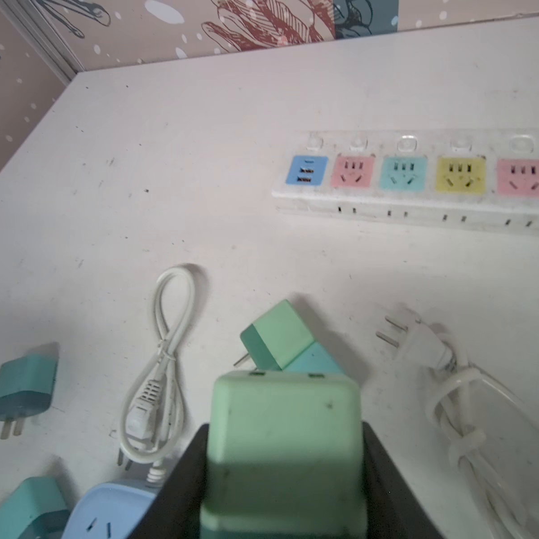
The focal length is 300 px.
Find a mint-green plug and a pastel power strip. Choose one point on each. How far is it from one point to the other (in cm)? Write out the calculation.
Mint-green plug: pixel (284, 405), depth: about 7.8 cm
Pastel power strip: pixel (508, 210), depth: about 21.7 cm
Offset in the image plane: about 17.6 cm
Depth offset = 21.7 - 7.8 = 13.9 cm
Straight-line distance = sqrt(offset in the image plane^2 + depth offset^2) = sqrt(17.6^2 + 13.9^2) = 22.4 cm
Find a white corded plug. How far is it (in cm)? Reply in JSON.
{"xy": [416, 342], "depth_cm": 19.7}
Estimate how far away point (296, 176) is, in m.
0.282
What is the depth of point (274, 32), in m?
0.472
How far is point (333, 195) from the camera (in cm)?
26.1
